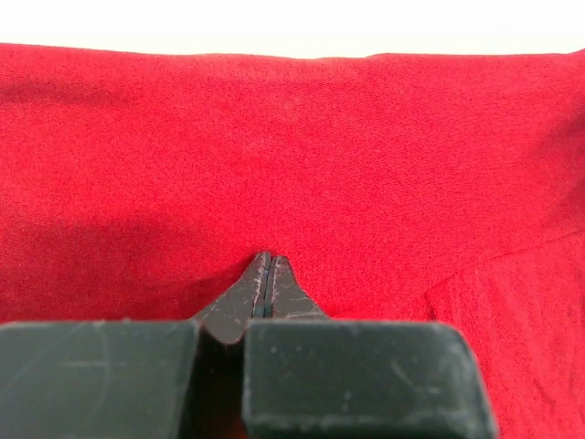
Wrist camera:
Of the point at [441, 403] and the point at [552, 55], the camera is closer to the point at [441, 403].
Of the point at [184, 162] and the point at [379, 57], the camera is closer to the point at [184, 162].
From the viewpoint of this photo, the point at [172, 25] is 15 cm away.
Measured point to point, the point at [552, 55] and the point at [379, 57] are 10 cm apart.
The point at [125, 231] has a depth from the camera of 13 cm.
